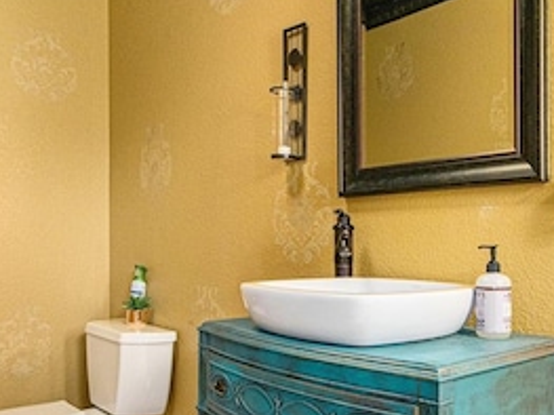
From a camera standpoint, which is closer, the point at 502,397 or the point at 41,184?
the point at 502,397

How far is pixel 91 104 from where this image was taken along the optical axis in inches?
119

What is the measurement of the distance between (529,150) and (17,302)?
2.29 meters

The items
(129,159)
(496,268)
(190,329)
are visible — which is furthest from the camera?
(129,159)

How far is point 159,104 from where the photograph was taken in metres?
2.66

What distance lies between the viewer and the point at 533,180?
130 cm

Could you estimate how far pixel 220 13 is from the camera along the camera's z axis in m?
2.31

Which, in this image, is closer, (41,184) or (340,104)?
(340,104)

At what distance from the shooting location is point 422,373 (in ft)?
3.20

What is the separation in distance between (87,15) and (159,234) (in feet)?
3.83

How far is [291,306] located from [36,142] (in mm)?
2036

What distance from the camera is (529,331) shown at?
1302 mm

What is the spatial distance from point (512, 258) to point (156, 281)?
5.39 ft

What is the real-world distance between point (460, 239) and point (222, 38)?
4.10ft

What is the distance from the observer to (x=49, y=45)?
9.58ft

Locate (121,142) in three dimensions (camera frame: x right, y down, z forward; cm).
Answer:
(-71, -30, 294)

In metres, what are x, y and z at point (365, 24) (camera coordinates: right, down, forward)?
(0.24, -0.50, 1.72)

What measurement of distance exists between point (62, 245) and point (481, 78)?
2126 millimetres

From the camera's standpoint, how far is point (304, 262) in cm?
189

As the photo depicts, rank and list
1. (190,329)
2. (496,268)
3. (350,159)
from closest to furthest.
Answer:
(496,268) → (350,159) → (190,329)

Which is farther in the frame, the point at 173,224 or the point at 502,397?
the point at 173,224

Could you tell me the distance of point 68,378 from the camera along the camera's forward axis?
2.90m

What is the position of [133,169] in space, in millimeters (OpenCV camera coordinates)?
(-632, -163, 2828)
